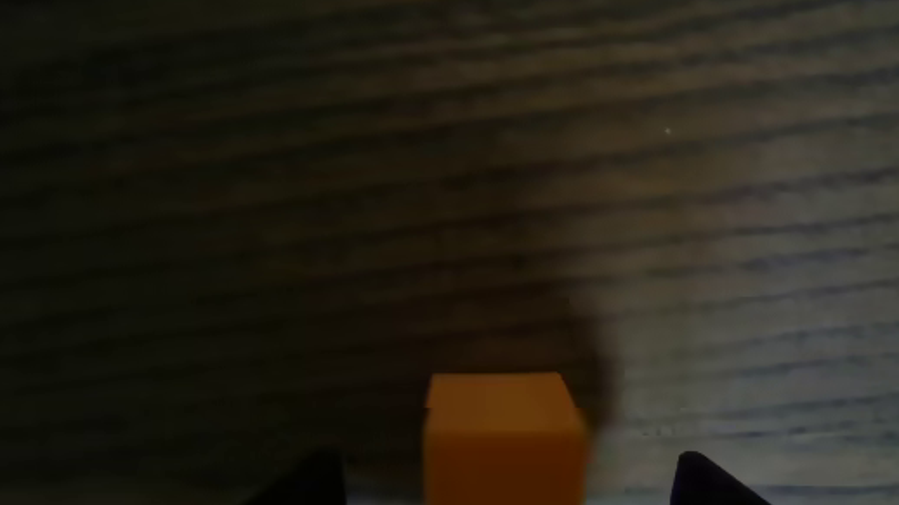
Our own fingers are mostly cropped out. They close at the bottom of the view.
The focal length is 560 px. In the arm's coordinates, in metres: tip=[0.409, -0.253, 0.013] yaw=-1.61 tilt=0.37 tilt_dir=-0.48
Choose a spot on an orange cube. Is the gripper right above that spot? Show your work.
Orange cube: pixel (500, 459)
Where the gripper would land: (502, 485)
Gap right in the image ~ -0.001 m
Gap up in the image ~ 0.008 m
Image right, in the arm's axes = (cos(yaw), sin(yaw)) = (cos(-1.61), sin(-1.61)) = (-0.039, -0.999)
Image up, in the arm's axes = (-sin(yaw), cos(yaw)) = (0.999, -0.039)
Move = gap right * image right + gap up * image up = -0.001 * (-0.039, -0.999) + 0.008 * (0.999, -0.039) = (0.008, 0.001) m
Target = tip + move = (0.409, -0.253) + (0.008, 0.001) = (0.417, -0.252) m
Distance to move = sqrt(0.008**2 + 0.001**2) = 0.008 m
Lined up (within 0.02 m)? 0.008 < 0.02, so yes
